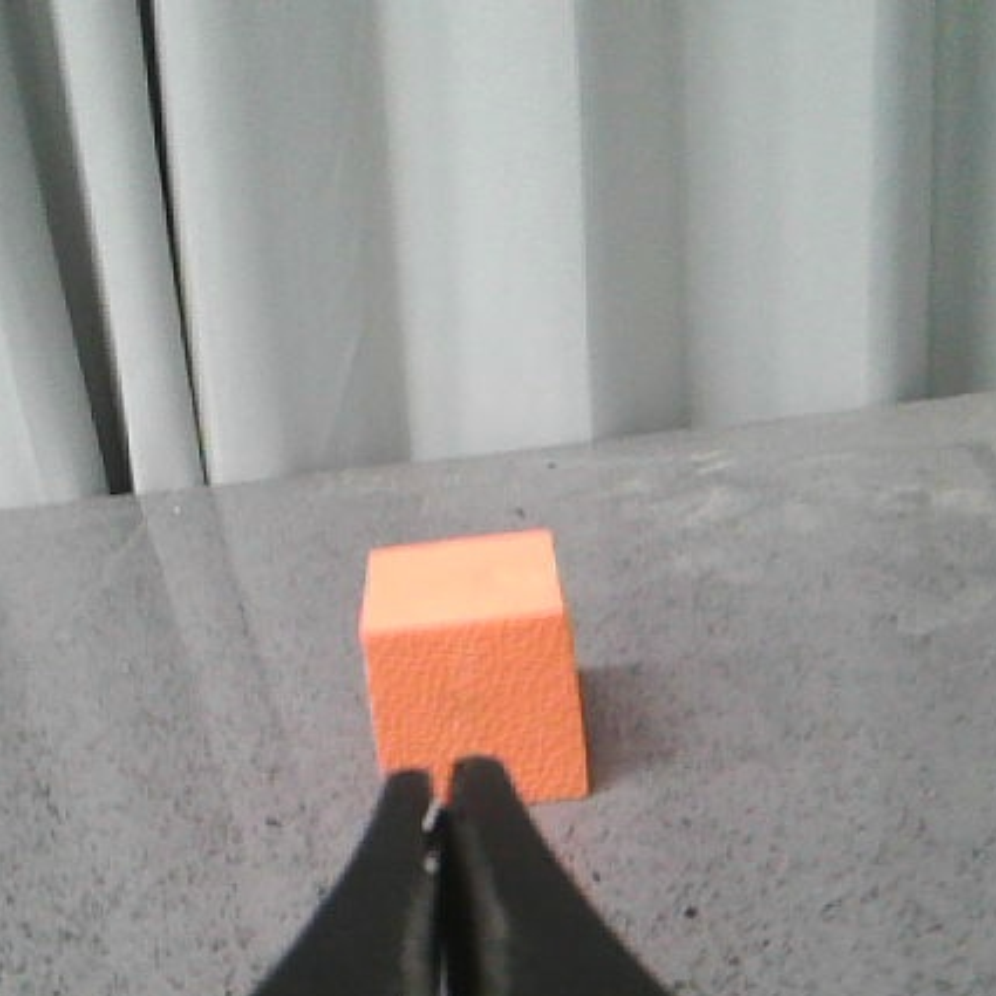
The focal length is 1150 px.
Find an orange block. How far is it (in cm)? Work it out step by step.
Position in the image: (465, 631)
Opposite edges: (368, 685), (573, 661)
Size in the image = √((573 − 368)² + (685 − 661)²) = 206 px
Actual size ≈ 5.7 cm
Distance = focal length × actual size ÷ size in the image = 1150 × 5.7 ÷ 206 = 31.8 cm
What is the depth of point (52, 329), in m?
0.664
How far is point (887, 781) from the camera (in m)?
0.323
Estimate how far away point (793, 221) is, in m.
0.636
